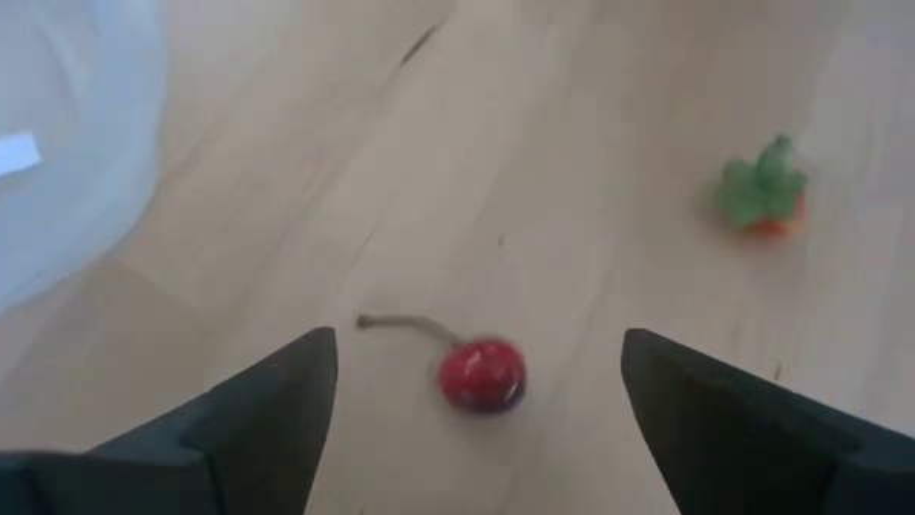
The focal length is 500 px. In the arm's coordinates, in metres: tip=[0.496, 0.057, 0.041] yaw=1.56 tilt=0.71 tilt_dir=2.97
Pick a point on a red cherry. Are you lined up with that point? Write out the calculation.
Red cherry: at (482, 376)
Spot straight below the gripper: (442, 386)
Gap right in the picture ≈ 0.011 m
Gap up in the picture ≈ 0.002 m
Picture right, in the arm's axes = (cos(yaw), sin(yaw)) = (cos(1.56), sin(1.56)) = (0.011, 1.000)
Picture up, in the arm's axes = (-sin(yaw), cos(yaw)) = (-1.000, 0.011)
Move = gap right × picture right + gap up × picture up = 0.011 × (0.011, 1.000) + 0.002 × (-1.000, 0.011) = (-0.002, 0.011) m
Goal = tip + move = (0.496, 0.057) + (-0.002, 0.011) = (0.494, 0.068) m
Distance to move = √((-0.002)² + 0.011²) = 0.011 m
Lined up (within 0.02 m)? 0.011 < 0.02, so yes
